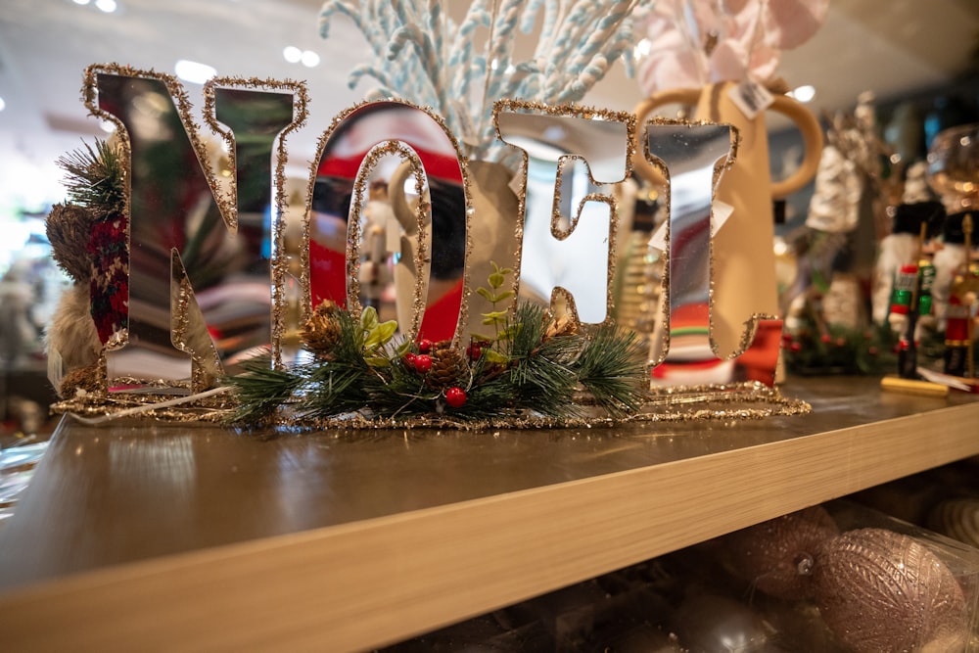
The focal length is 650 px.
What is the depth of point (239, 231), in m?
0.35
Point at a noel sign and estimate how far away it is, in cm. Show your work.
Location: (353, 221)
Edges: (94, 236), (711, 207)
Apparent size = √((711 - 94)² + (236 - 207)²) = 618 px
Physical size ≈ 33.9 cm
Distance from the camera = focal length · physical size / apparent size = 650 · 33.9 / 618 = 35.7 cm
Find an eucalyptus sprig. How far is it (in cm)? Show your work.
Location: (495, 315)
Edges: (494, 362), (495, 261)
Apparent size = √((495 - 494)² + (362 - 261)²) = 101 px
Physical size ≈ 5.5 cm
Distance from the camera = focal length · physical size / apparent size = 650 · 5.5 / 101 = 35.4 cm
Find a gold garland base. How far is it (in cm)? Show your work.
Location: (591, 417)
Edges: (57, 411), (809, 405)
Apparent size = √((809 - 57)² + (411 - 405)²) = 752 px
Physical size ≈ 39.6 cm
Distance from the camera = focal length · physical size / apparent size = 650 · 39.6 / 752 = 34.2 cm
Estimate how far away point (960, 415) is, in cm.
44.1
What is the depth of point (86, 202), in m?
0.34
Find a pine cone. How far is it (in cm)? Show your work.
Location: (70, 239)
Edges: (65, 204), (78, 281)
Apparent size = √((78 - 65)² + (281 - 204)²) = 78 px
Physical size ≈ 4.2 cm
Distance from the camera = focal length · physical size / apparent size = 650 · 4.2 / 78 = 35.0 cm
